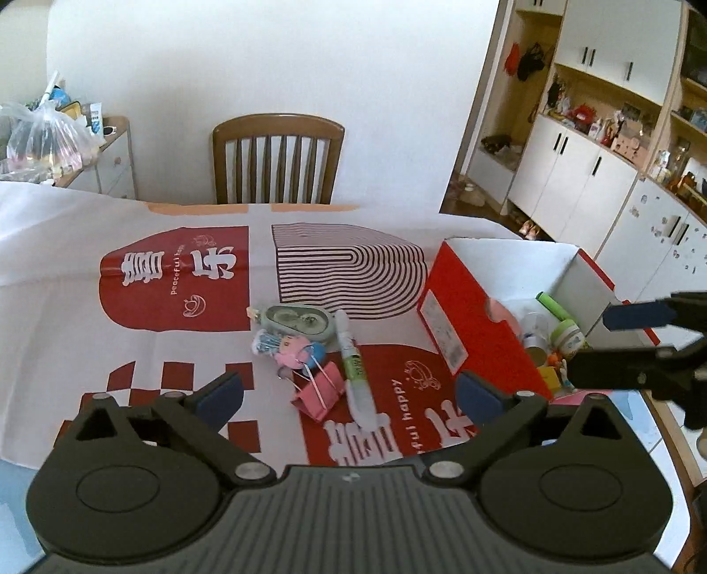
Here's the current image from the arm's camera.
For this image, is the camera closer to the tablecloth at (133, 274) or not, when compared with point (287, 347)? no
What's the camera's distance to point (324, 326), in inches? Point (324, 326) sits about 14 in away.
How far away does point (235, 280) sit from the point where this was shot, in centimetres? The depth is 40 cm.
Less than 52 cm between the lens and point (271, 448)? yes
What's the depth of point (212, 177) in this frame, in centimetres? That's 107 cm.
